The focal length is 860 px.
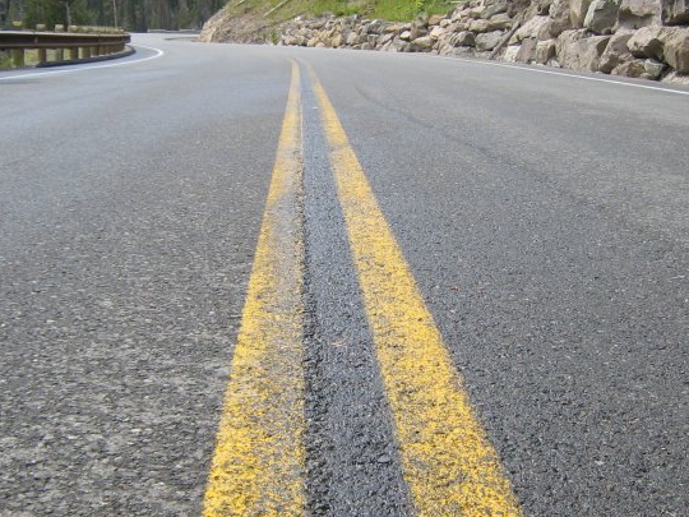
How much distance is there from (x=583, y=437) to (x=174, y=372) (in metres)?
0.99

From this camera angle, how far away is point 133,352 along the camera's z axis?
2.25m

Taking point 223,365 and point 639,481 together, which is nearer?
point 639,481

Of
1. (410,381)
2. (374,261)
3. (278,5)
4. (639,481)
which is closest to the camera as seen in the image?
(639,481)

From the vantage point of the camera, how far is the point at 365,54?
3081cm

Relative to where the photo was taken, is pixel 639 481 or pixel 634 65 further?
pixel 634 65

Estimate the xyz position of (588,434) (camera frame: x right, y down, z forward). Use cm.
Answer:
(51, 37, 177)

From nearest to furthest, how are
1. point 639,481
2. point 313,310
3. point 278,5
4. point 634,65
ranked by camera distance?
point 639,481
point 313,310
point 634,65
point 278,5

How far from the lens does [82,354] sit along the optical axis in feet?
7.33

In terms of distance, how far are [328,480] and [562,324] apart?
1.10 meters

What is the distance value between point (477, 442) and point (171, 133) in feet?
18.3

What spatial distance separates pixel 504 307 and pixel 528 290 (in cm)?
20

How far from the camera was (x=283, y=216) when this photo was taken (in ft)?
12.5

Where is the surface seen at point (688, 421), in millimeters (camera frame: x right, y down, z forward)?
(741, 353, 1838)

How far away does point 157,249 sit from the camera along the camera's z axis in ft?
10.8

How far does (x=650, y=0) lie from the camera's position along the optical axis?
1814 centimetres

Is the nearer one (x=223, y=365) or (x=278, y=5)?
(x=223, y=365)

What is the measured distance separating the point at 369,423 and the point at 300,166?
352 centimetres

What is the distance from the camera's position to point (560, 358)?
86.1 inches

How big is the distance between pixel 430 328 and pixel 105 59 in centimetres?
2465

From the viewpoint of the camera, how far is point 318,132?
271 inches

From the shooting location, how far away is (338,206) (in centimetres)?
399

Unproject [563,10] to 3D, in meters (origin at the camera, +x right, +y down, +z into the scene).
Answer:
(6.00, -6.76, 24.04)
